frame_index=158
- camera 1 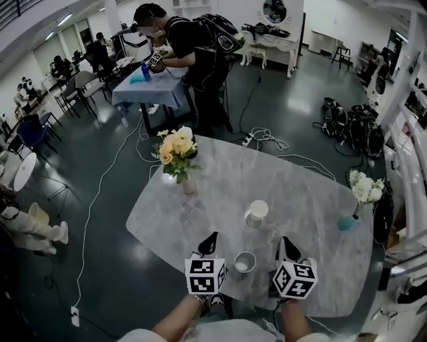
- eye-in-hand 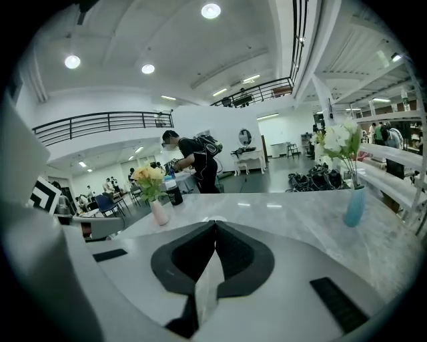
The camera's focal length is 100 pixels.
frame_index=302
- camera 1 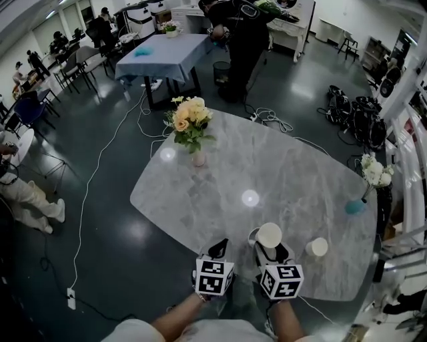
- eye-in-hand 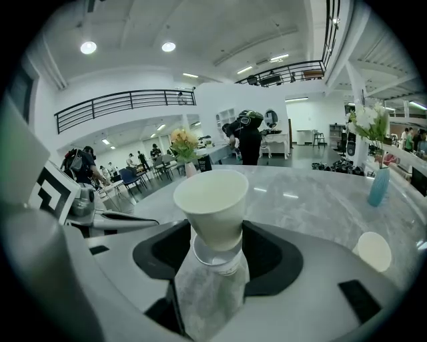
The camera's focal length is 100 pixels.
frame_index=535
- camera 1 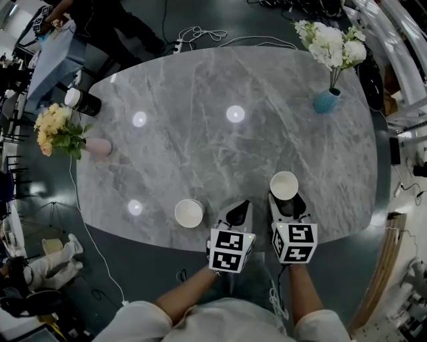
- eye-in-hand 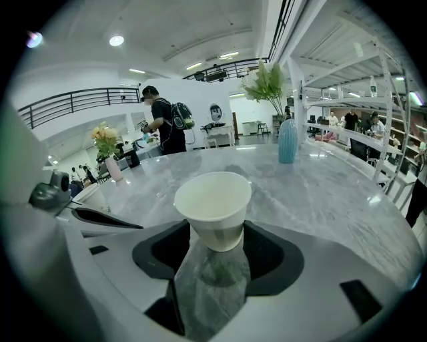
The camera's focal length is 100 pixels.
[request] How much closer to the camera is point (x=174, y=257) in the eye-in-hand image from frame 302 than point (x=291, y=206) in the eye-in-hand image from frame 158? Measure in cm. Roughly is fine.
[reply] 28 cm
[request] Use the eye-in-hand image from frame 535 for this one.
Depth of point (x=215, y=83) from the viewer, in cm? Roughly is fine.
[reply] 275 cm
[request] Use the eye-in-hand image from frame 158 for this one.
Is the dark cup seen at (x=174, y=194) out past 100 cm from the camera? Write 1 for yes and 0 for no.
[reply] 0
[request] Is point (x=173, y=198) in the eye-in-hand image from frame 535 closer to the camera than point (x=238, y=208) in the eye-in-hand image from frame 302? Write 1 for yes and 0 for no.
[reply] 0
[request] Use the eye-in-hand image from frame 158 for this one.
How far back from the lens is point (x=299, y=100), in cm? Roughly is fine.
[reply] 284 cm
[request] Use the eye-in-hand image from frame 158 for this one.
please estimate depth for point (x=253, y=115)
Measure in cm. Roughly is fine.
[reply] 305 cm
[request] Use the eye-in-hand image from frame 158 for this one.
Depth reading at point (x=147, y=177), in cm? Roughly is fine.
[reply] 41 cm
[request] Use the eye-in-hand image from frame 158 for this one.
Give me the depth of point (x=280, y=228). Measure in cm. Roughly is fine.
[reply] 26 cm
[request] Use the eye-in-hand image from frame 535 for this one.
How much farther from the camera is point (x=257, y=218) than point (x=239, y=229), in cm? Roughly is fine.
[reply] 4 cm
